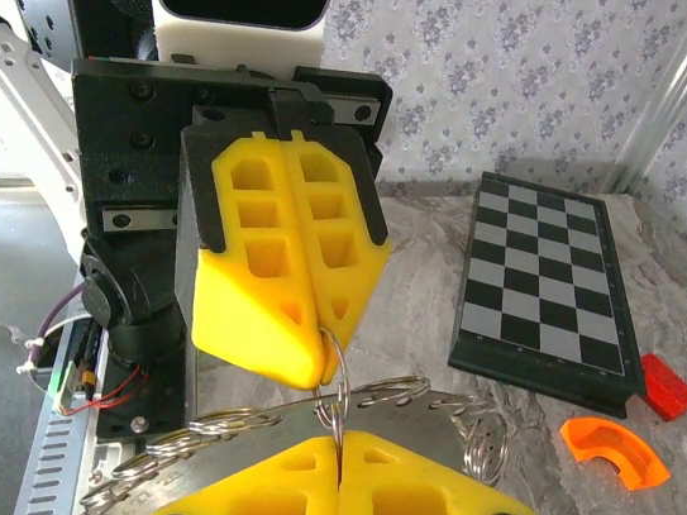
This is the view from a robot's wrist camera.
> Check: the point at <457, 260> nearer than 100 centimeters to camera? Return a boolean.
true
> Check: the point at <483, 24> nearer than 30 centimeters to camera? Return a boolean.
false
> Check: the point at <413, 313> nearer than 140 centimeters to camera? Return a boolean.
true
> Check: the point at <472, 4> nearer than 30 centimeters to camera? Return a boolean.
false
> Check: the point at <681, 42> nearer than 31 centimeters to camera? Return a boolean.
false
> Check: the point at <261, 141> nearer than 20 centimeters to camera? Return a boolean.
true
